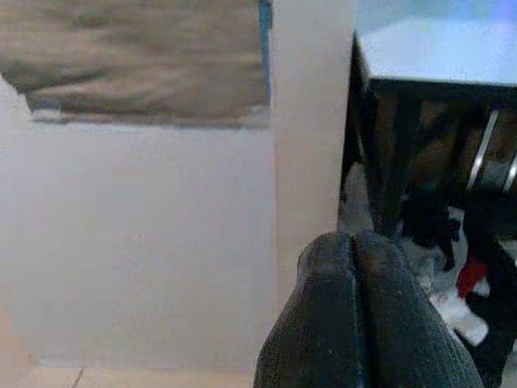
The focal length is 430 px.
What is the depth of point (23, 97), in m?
0.535
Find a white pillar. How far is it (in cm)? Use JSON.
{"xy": [314, 101], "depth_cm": 53.1}
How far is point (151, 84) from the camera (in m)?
0.514
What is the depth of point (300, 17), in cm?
46.9
